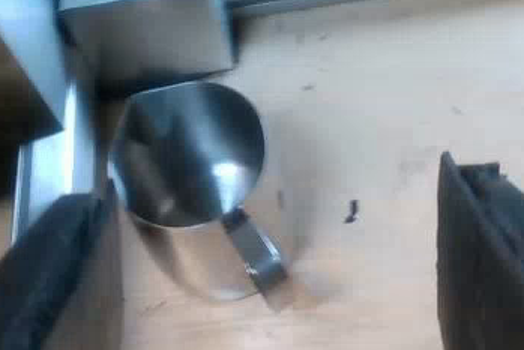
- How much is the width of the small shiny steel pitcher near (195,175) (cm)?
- Roughly 6.6 cm.
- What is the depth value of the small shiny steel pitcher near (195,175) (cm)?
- Looks like 44.3 cm.
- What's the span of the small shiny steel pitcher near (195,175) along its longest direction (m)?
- 0.108 m, roughly.
